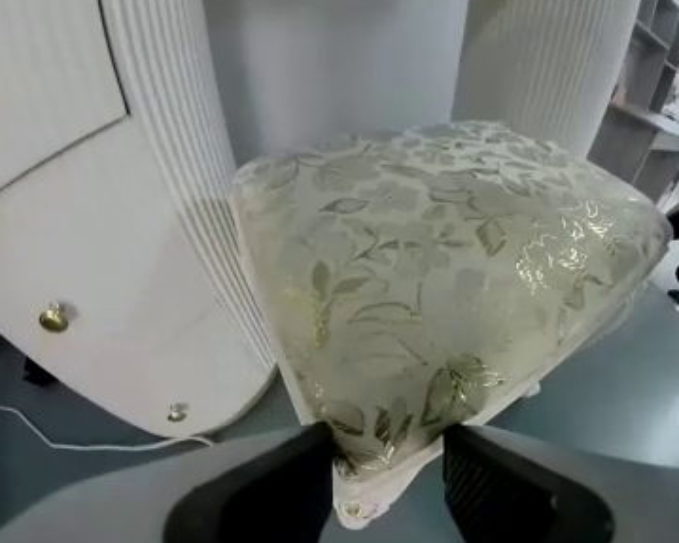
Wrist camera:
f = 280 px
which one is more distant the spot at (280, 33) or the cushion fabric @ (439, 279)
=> The spot at (280, 33).
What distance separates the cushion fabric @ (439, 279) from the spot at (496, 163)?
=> Roughly 10.0 cm.
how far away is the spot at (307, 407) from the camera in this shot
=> Roughly 9.7 cm.
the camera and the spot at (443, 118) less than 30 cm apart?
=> Nope.
